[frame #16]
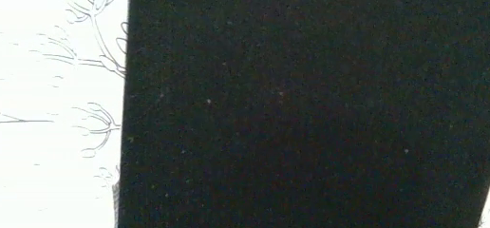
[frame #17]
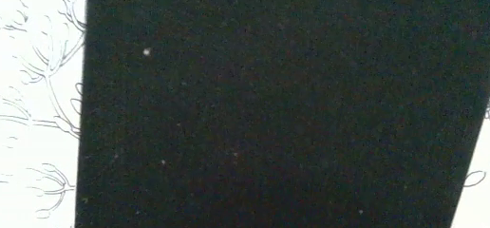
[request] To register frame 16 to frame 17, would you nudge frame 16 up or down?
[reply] Down
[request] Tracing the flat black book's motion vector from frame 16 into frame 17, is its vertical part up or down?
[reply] Down
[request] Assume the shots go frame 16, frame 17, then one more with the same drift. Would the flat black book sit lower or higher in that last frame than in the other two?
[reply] Lower
